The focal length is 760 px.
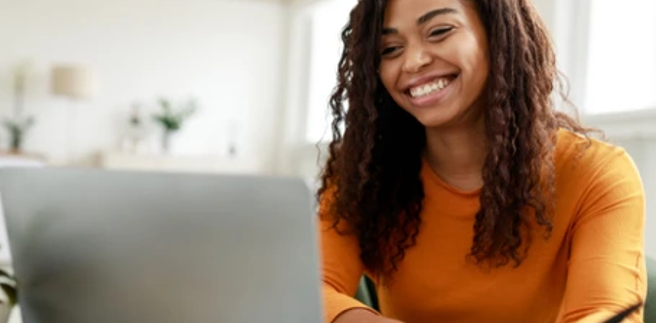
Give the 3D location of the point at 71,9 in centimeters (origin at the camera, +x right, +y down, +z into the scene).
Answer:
(-220, -130, 637)

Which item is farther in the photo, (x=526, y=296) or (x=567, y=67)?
(x=567, y=67)

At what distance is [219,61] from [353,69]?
566 centimetres

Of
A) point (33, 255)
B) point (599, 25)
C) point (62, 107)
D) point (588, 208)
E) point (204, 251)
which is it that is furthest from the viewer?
point (62, 107)

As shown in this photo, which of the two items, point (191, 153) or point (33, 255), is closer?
point (33, 255)

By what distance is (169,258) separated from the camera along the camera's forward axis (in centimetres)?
67

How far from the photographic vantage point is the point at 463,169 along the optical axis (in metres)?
1.42

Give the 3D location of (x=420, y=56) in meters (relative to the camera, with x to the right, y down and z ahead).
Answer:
(0.16, -0.18, 1.31)

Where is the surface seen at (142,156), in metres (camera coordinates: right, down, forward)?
(-1.55, -0.04, 6.24)

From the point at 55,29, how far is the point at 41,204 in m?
6.04

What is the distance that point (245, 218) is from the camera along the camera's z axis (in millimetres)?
627

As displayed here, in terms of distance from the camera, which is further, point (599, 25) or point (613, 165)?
point (599, 25)

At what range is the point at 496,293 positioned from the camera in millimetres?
1313

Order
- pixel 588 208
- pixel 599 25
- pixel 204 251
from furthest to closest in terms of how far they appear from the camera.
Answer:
pixel 599 25 → pixel 588 208 → pixel 204 251

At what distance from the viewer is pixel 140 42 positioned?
21.7 ft

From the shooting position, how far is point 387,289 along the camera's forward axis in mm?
1438

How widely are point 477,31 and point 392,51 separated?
15cm

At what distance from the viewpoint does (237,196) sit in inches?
24.6

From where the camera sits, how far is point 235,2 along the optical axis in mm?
7011

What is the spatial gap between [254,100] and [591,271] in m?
6.15

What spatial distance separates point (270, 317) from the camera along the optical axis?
644 millimetres

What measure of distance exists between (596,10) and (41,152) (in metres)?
4.52

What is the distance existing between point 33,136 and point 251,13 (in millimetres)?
2281
